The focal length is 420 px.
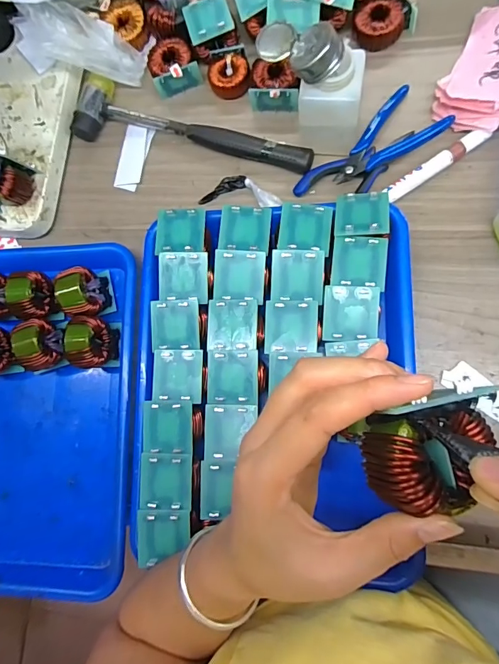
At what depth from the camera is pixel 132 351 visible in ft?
1.32

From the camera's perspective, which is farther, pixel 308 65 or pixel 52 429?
pixel 52 429

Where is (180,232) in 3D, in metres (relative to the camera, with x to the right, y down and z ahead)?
(-0.064, -0.093, 0.389)

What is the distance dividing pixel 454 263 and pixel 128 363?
32.1 centimetres

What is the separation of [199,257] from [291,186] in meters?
0.13

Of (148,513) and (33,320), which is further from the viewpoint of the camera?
(33,320)

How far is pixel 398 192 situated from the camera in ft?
1.31

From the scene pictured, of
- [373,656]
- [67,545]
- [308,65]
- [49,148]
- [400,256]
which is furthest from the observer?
[49,148]

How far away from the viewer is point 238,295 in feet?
1.24

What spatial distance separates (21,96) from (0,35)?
0.254 feet

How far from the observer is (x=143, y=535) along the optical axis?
0.35 metres

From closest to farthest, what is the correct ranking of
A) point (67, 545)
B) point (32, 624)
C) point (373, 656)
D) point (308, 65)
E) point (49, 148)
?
point (373, 656), point (308, 65), point (67, 545), point (49, 148), point (32, 624)

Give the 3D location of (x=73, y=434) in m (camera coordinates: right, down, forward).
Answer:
(-0.179, 0.105, 0.427)

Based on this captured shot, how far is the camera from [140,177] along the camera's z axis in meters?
0.46

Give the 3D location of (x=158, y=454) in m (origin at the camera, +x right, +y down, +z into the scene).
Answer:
(-0.078, 0.105, 0.357)

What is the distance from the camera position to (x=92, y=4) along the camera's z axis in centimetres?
49.2

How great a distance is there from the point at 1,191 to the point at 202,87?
0.24m

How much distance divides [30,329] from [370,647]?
0.37 meters

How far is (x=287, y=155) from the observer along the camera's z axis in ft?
1.36

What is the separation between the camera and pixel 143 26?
46.5 centimetres

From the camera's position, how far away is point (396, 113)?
1.394 feet

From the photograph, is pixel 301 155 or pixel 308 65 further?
pixel 301 155

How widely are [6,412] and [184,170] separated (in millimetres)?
324
